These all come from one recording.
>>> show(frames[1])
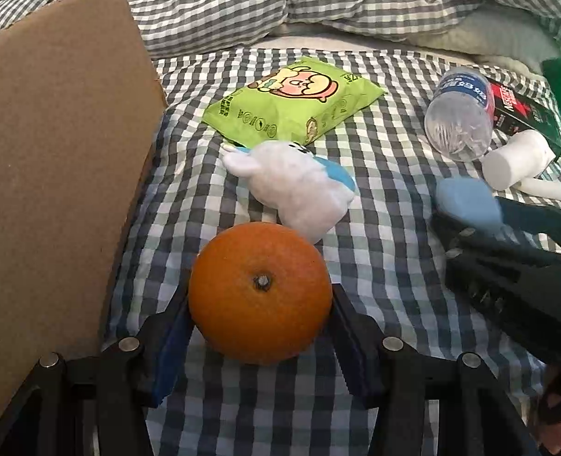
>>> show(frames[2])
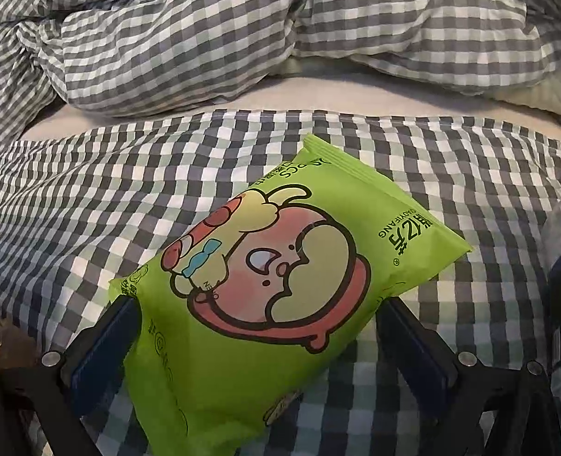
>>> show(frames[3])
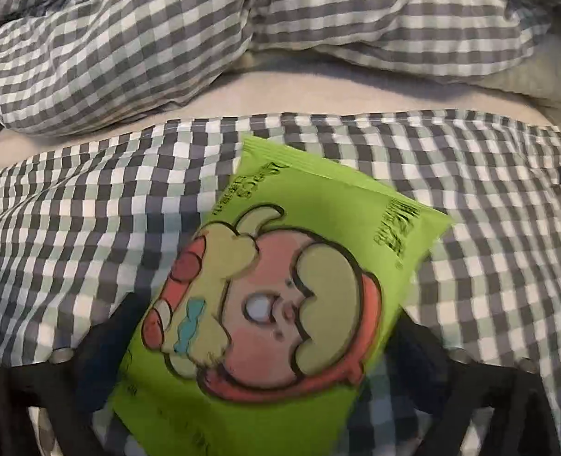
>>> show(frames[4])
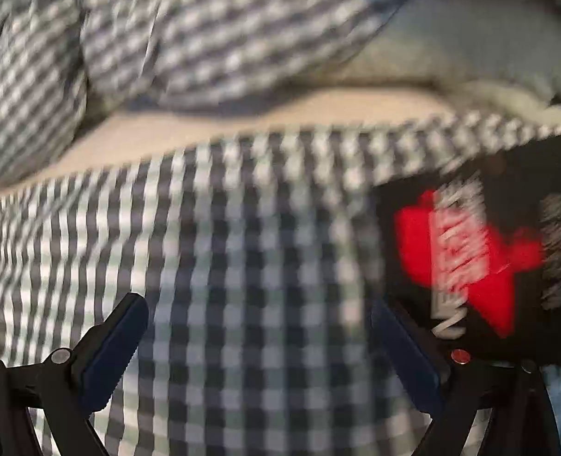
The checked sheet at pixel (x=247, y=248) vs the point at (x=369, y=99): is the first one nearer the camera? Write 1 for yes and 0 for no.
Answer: 1
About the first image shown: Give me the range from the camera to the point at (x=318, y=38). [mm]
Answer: Around 363 millimeters.
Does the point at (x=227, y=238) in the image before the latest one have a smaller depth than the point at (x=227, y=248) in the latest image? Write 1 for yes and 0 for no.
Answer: 1
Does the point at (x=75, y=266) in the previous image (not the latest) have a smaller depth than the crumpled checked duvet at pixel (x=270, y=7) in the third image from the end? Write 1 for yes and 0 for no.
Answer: 1
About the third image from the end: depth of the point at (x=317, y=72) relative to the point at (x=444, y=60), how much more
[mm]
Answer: Around 91 millimeters.
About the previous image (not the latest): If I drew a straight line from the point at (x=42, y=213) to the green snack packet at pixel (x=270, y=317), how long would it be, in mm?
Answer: Around 165 millimeters.
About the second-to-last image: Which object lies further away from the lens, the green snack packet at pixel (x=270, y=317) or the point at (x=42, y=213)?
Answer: The point at (x=42, y=213).
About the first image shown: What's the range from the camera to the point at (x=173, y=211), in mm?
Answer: Around 176 millimeters.
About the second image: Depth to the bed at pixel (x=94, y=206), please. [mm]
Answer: Around 164 millimeters.
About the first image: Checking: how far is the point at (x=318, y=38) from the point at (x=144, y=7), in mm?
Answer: Around 270 millimeters.
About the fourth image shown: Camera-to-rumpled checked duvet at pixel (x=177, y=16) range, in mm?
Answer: Around 129 millimeters.
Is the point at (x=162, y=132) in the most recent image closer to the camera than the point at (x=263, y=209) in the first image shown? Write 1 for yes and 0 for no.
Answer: 0
